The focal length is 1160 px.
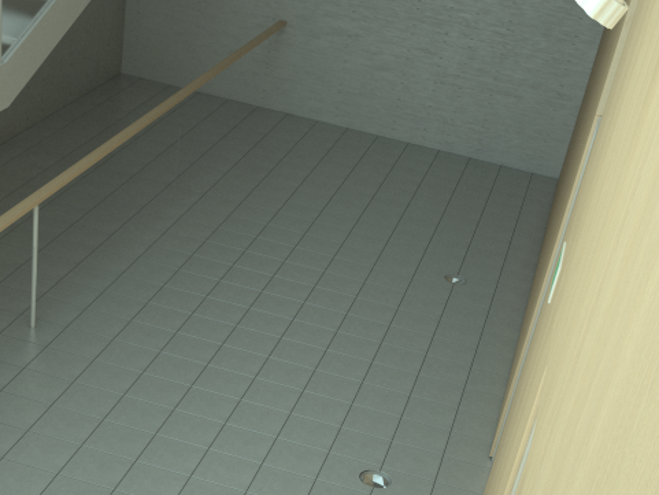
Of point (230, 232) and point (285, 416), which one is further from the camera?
point (230, 232)

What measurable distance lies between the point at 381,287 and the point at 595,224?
594cm

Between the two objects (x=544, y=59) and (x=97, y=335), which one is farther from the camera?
(x=544, y=59)

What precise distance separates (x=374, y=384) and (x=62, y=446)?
2233 millimetres

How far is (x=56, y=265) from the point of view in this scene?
855cm

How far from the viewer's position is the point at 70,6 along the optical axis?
24.9ft

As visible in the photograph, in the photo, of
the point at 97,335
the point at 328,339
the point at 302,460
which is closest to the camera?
the point at 302,460

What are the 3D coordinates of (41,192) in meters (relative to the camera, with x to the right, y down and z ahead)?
(-1.75, -0.32, 7.39)

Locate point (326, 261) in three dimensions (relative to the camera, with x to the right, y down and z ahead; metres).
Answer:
(-0.02, 0.12, 9.49)

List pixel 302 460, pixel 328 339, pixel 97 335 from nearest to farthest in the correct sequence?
pixel 302 460, pixel 97 335, pixel 328 339

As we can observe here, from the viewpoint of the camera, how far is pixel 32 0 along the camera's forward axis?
7090 mm

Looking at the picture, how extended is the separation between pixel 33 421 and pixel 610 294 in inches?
198

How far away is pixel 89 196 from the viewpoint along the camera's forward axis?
9858 mm

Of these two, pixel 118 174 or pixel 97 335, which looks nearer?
pixel 97 335

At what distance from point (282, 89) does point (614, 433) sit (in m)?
11.6

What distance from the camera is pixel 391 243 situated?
10.1 m

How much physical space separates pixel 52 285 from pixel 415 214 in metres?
3.75

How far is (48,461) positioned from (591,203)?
11.6ft

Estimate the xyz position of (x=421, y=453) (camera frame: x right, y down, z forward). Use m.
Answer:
(0.56, 1.21, 7.00)

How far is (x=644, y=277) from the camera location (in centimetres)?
166

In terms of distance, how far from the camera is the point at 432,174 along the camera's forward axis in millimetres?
11926

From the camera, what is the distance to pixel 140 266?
28.8ft

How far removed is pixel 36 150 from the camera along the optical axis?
10.6 meters
